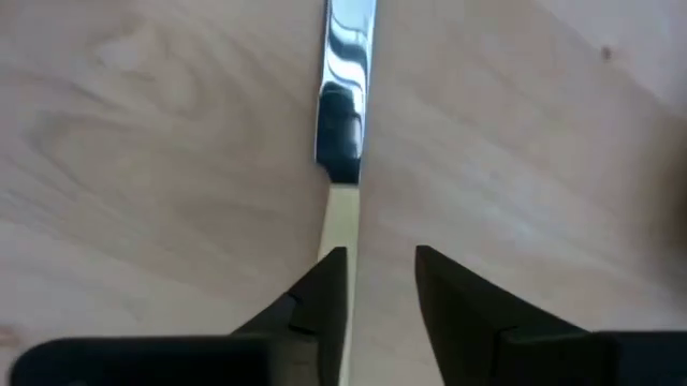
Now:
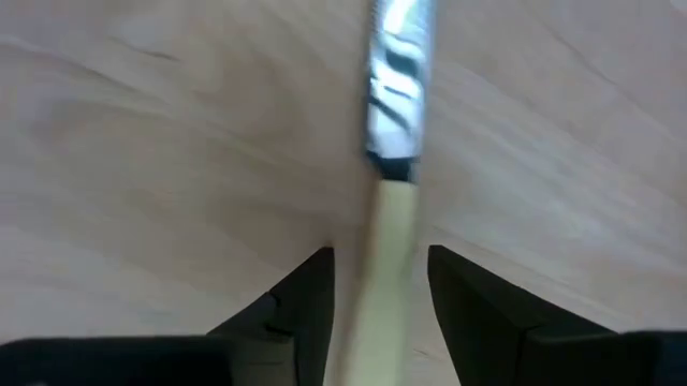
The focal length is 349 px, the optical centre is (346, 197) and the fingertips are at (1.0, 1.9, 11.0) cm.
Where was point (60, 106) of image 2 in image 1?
[53, 119]
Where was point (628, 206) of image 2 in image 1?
[553, 209]
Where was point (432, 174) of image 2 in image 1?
[374, 178]
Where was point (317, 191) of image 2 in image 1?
[275, 194]
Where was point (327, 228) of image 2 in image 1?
[286, 226]
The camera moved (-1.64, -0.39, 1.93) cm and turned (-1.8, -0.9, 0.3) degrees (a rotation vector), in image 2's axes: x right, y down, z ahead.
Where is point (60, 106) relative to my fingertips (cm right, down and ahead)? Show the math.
In image 1: (53, 119)
Lens distortion: small
Corrected for the turn = (53, 119) rotated by (1.8, 0.9, -0.3) degrees = (60, 110)
Disparity in y = 110 - 106 = 4 px, too small to triangulate
Depth ≈ 10.4 cm
Right of the camera = (x - centre x) · depth / focal length = (60 - 346) · 10.4 / 349 = -8.5 cm
Down from the camera = (y - centre y) · depth / focal length = (106 - 197) · 10.4 / 349 = -2.7 cm
From the fingertips = (right, down, depth) - fingertips = (-8.5, -2.7, 10.4) - (1.0, 1.9, 11.0) = (-9.5, -4.6, -0.6) cm
Between the fingers? no
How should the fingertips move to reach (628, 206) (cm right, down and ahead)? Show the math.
In image 1: (553, 209)
Lens distortion: small
Corrected for the turn = (553, 209) rotated by (1.8, 0.9, -0.3) degrees = (560, 197)
Disparity in x = 560 - 628 = -68 px
Pixels from centre = 560 - 346 = 214 px
Depth = (focal length · move right - pixels from centre · move ahead) / disparity = (349 · (-1.64) - 214 · 1.93) / (-68) = (-572.36 - 413.02) / (-68) = -985.38 / (-68) = 14.5 cm
Right of the camera ≈ 11.9 cm
Down from the camera ≈ 0.4 cm
From the fingertips = (right, down, depth) - fingertips = (11.9, 0.4, 14.5) - (1.0, 1.9, 11.0) = (10.9, -1.5, 3.5) cm
Between the fingers? no
